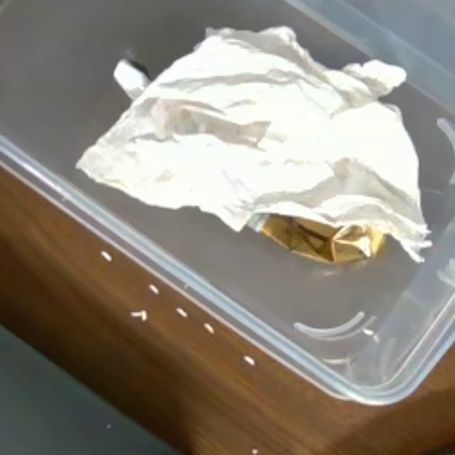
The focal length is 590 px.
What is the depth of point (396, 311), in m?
0.326
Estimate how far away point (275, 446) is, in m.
0.321
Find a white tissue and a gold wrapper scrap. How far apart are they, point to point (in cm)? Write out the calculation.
White tissue: pixel (257, 134), depth ≈ 29.5 cm
Gold wrapper scrap: pixel (333, 244), depth ≈ 30.3 cm
Difference in the image plane ≈ 6.7 cm
Depth difference = 30.3 − 29.5 = 0.8 cm
Distance = √(difference in the image plane² + depth difference²) = √(6.7² + 0.8²) = 6.7 cm
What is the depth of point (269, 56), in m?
0.303
